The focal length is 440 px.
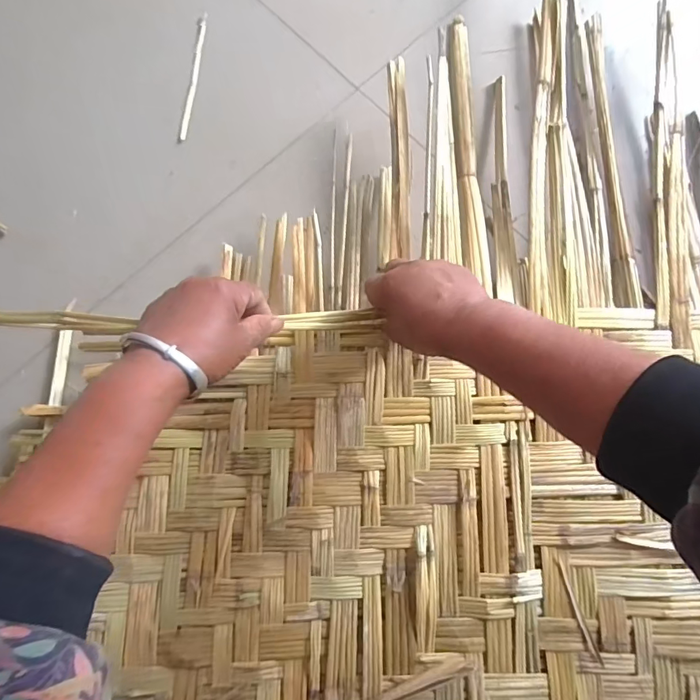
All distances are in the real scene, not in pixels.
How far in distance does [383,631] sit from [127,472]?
29.0 centimetres

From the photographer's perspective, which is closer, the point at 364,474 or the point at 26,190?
the point at 364,474

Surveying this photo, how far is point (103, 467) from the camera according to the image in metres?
0.251

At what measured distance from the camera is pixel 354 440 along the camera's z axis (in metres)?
0.433

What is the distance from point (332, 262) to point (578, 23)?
45.9 cm

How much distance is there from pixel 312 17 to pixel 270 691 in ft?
2.455

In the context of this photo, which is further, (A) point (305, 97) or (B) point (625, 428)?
(A) point (305, 97)

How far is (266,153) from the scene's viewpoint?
0.528m

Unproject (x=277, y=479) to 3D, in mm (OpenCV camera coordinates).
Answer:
(-70, 125, 430)

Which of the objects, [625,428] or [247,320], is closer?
[625,428]

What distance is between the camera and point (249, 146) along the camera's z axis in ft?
1.736

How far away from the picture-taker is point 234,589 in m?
0.413

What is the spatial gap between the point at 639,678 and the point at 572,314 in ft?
1.115

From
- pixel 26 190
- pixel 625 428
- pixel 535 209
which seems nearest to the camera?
pixel 625 428

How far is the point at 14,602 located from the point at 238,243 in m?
0.379

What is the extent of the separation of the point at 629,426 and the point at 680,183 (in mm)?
386

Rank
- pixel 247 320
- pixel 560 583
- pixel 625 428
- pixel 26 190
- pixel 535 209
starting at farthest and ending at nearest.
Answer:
pixel 26 190 → pixel 535 209 → pixel 560 583 → pixel 247 320 → pixel 625 428

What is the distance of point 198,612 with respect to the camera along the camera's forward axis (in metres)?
0.413

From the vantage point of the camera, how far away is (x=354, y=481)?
43.0 centimetres

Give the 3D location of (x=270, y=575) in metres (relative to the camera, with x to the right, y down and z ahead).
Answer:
(-0.075, 0.213, 0.419)

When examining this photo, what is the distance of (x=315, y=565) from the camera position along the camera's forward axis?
0.419 meters

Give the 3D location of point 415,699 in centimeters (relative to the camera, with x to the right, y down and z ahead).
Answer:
(5.9, 31.7, 40.3)

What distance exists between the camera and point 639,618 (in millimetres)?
411
